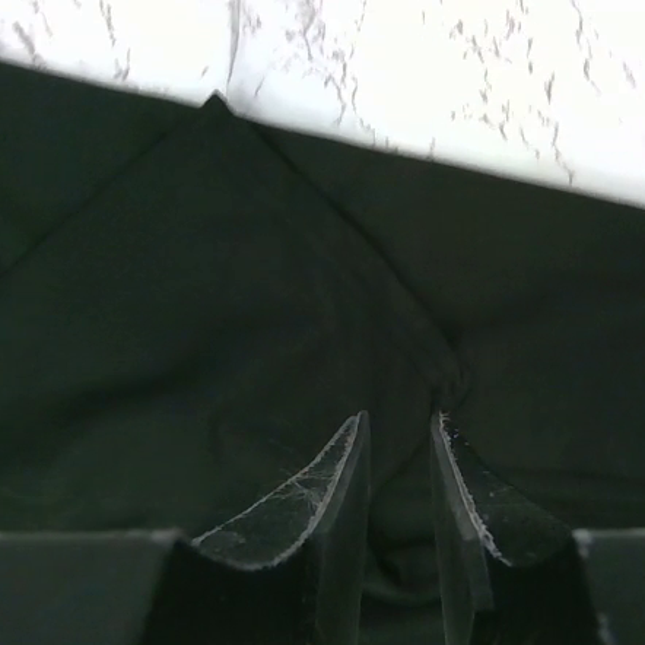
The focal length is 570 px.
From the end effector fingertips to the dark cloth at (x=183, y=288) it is 10.3 centimeters.
